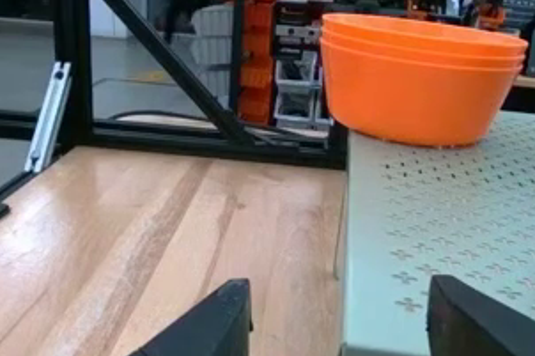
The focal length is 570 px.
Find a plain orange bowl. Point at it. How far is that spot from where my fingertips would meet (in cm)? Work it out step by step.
Where the fingertips would meet: at (335, 301), depth ≈ 10.9 cm
Plain orange bowl: at (415, 103), depth ≈ 30.6 cm
Forward = object depth - fingertip depth = 30.6 - 10.9 = 19.7 cm
Right of the fingertips ≈ 6.2 cm
Down from the fingertips ≈ -7.3 cm
Total distance = sqrt(forward^2 + right^2 + down^2) = sqrt(19.7^2 + 6.2^2 + (-7.3)^2) = 21.9 cm
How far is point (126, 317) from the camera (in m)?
0.424
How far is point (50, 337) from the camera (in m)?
0.394
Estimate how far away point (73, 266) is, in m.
0.486
